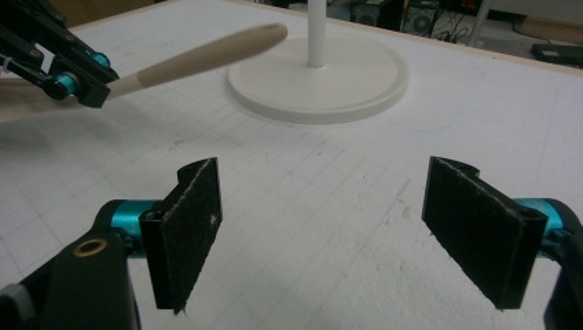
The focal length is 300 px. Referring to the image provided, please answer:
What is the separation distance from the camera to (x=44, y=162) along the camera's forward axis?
25.6cm

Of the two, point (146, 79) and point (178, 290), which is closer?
point (178, 290)

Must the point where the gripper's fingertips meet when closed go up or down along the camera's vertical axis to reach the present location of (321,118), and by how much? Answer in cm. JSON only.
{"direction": "up", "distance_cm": 5.2}

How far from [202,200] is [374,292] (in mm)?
121

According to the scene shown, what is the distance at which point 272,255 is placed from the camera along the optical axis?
182 millimetres

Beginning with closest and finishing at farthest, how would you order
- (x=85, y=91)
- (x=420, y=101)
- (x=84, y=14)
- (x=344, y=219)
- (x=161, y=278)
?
(x=161, y=278) → (x=344, y=219) → (x=85, y=91) → (x=420, y=101) → (x=84, y=14)

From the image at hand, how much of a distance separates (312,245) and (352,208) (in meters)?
0.041

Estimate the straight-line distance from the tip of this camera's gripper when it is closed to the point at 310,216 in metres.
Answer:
0.094

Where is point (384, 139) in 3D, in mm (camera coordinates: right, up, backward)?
(82, 23, -260)

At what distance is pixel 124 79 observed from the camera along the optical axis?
22.6cm

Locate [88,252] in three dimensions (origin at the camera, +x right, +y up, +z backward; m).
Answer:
(-0.042, -0.018, -0.061)

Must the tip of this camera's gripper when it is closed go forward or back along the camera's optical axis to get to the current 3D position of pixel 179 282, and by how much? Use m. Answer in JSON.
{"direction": "back", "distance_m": 0.043}

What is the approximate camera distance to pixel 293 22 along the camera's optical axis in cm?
49.8

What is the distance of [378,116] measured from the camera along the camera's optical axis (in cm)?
28.6

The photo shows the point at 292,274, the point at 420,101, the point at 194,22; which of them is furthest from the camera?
the point at 194,22

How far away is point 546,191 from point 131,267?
28.2cm

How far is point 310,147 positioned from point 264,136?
4.4 centimetres

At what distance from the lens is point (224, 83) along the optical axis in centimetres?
34.8

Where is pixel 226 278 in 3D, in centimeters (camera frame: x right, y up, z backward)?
(-3.7, -6.5, -17.2)

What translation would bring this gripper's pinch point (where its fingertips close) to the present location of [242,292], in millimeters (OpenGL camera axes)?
(-36, -62, -54)

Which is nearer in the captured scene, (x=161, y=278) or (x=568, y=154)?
(x=161, y=278)

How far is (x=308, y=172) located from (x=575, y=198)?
0.604 ft

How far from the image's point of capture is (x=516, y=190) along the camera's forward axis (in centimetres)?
21.1

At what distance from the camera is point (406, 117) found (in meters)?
0.282

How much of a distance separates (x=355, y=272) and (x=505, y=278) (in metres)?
0.110

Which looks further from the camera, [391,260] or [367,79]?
[367,79]

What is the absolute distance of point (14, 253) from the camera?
0.626 feet
